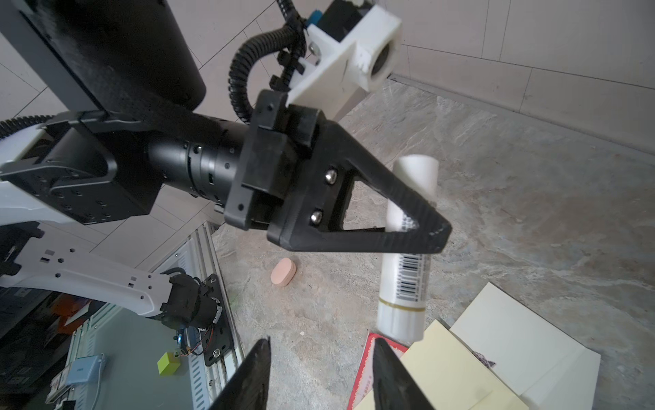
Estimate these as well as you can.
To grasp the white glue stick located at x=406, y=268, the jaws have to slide right.
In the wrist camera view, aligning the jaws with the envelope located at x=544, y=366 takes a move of 29 cm to the right and 19 cm down.
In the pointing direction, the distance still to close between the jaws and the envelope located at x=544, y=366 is 11 cm.
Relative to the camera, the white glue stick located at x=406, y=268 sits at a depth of 12 cm.
